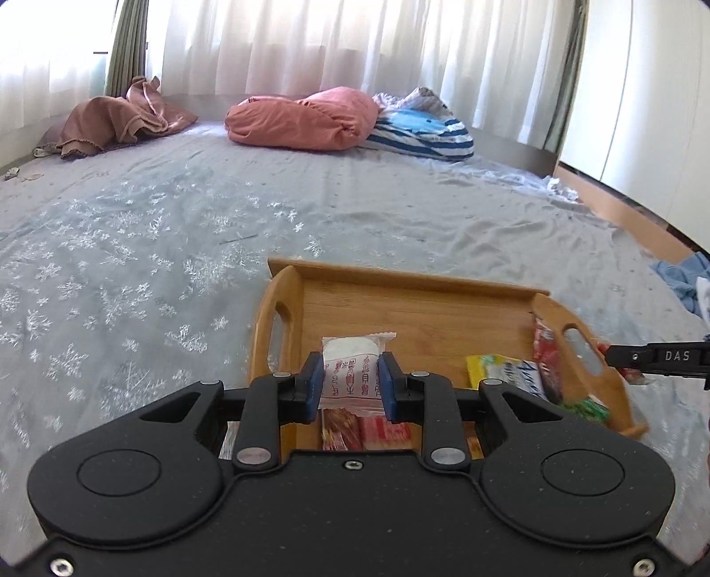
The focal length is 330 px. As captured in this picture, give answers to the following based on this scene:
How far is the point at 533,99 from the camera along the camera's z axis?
140.5 centimetres

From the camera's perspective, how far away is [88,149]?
75.2cm

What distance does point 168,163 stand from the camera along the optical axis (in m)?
0.70

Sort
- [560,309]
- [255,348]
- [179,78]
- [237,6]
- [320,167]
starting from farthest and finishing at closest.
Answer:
1. [179,78]
2. [237,6]
3. [320,167]
4. [560,309]
5. [255,348]

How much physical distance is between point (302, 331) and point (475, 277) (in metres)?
0.28

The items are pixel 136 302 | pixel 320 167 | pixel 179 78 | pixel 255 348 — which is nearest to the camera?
pixel 255 348

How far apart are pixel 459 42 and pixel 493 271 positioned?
141.7cm

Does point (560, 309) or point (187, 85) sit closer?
point (560, 309)

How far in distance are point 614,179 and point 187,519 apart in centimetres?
155.0

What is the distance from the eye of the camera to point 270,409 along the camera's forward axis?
0.257 feet

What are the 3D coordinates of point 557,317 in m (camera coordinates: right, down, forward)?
(0.260, 0.046, 0.364)

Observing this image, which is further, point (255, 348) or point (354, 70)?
point (354, 70)

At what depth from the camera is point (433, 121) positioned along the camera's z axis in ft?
3.98

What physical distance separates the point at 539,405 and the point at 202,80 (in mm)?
1765

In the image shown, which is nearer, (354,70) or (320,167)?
(320,167)

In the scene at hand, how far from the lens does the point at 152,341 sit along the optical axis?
24.6 centimetres

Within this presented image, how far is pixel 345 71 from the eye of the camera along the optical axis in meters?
1.36

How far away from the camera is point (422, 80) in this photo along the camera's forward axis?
1391mm

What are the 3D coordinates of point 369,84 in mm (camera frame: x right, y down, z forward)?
(74, -940, 1388)

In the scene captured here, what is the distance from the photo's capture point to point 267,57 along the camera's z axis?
127.5 centimetres

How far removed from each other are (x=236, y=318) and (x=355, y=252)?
0.676 ft

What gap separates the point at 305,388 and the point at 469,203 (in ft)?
2.60

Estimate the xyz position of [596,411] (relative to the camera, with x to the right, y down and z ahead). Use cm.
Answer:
(21.7, 11.7, 22.1)
